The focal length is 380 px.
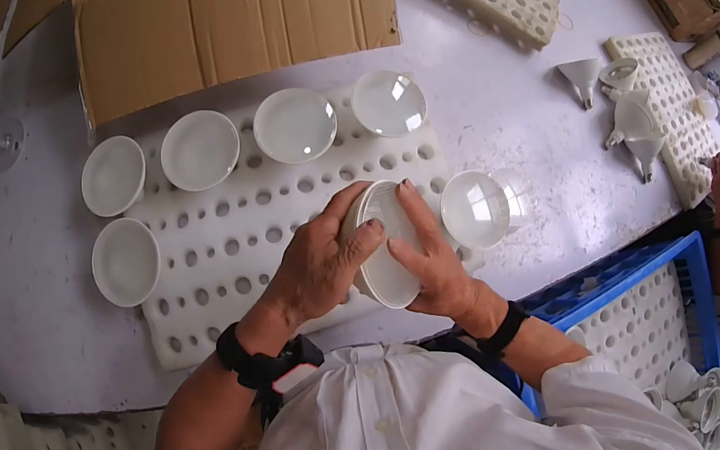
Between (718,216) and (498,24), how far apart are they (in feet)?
2.452

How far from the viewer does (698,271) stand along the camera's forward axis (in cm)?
64.3

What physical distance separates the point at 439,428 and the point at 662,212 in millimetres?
880

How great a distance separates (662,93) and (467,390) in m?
1.050

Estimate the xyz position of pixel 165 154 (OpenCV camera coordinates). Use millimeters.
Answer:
(-281, -91, 480)

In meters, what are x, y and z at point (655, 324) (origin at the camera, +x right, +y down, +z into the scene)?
(0.668, 0.260, 0.652)

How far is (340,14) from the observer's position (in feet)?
1.580

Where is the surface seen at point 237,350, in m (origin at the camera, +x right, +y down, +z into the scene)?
(-0.102, 0.103, 0.284)

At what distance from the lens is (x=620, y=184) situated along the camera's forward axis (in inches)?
28.97

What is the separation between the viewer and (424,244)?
0.355 m

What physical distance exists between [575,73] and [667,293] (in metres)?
0.600

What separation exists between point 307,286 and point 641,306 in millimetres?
770

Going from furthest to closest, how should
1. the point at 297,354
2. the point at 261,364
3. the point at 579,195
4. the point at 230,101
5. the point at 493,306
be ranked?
1. the point at 579,195
2. the point at 230,101
3. the point at 493,306
4. the point at 297,354
5. the point at 261,364

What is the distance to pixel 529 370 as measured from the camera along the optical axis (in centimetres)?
37.2

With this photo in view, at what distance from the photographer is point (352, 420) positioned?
287mm

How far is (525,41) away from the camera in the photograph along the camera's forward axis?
736 millimetres

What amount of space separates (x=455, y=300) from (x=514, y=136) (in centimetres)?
47.1

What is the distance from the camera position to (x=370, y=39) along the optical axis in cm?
50.8

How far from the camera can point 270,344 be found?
0.290 metres

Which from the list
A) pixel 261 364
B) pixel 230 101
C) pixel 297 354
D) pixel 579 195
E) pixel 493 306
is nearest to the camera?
pixel 261 364

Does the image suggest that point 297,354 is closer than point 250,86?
Yes

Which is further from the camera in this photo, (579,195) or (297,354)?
(579,195)

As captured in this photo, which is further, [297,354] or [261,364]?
[297,354]
